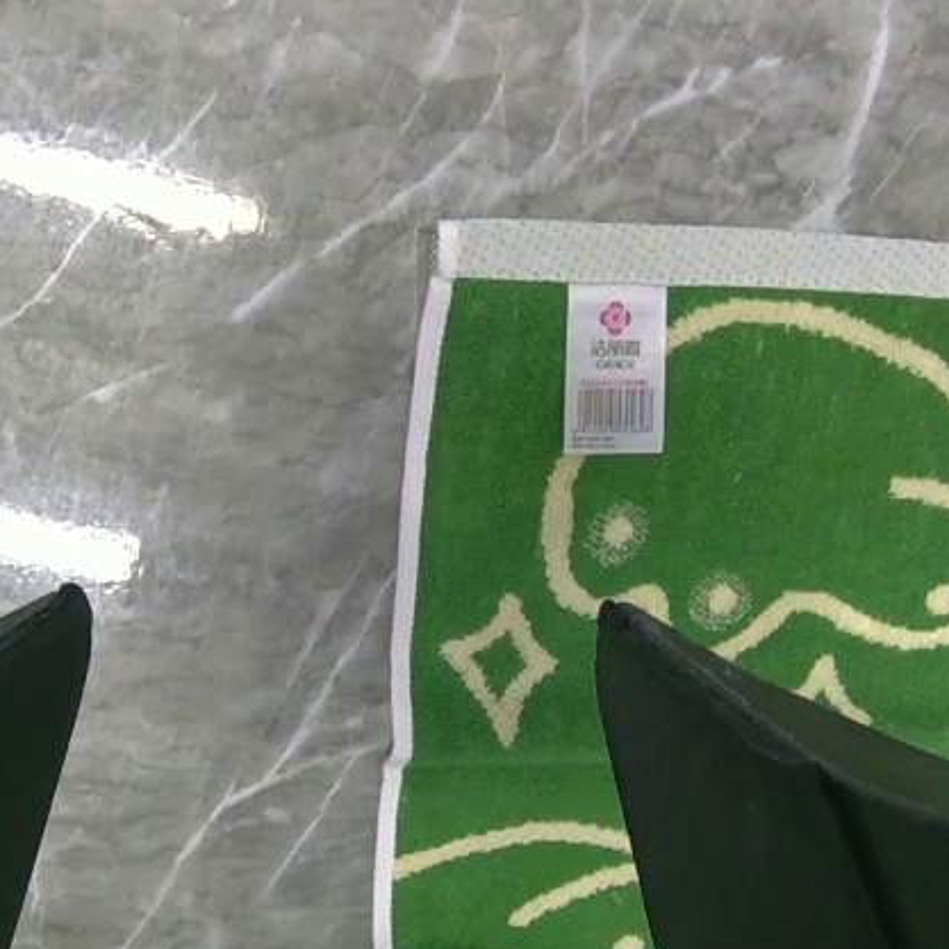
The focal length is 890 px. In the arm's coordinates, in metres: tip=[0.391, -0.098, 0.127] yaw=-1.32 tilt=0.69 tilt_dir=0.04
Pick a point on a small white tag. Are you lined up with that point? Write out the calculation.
Small white tag: at (617, 322)
Going straight down, the gripper lands at: (290, 491)
Offset right in the image ≈ 0.095 m
Offset up in the image ≈ 0.049 m
Image right, in the arm's axes = (cos(yaw), sin(yaw)) = (cos(-1.32), sin(-1.32)) = (0.248, -0.969)
Image up, in the arm's axes = (-sin(yaw), cos(yaw)) = (0.969, 0.248)
Move = offset right × image right + offset up × image up = 0.095 × (0.248, -0.969) + 0.049 × (0.969, 0.248) = (0.071, -0.080) m
New position = tip + move = (0.391, -0.098) + (0.071, -0.080) = (0.462, -0.178) m
Length of the move = √(0.071² + (-0.080)²) = 0.107 m
Lined up (within 0.02 m)? 0.107 ≥ 0.02, so no
